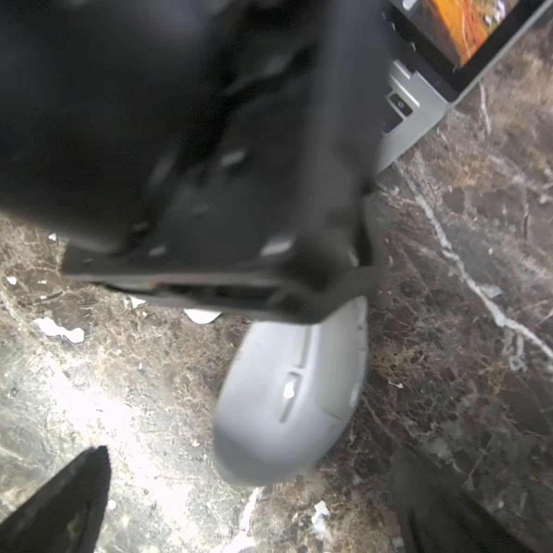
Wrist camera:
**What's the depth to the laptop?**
18.8 cm.

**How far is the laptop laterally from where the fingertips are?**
Right by 12.1 cm.

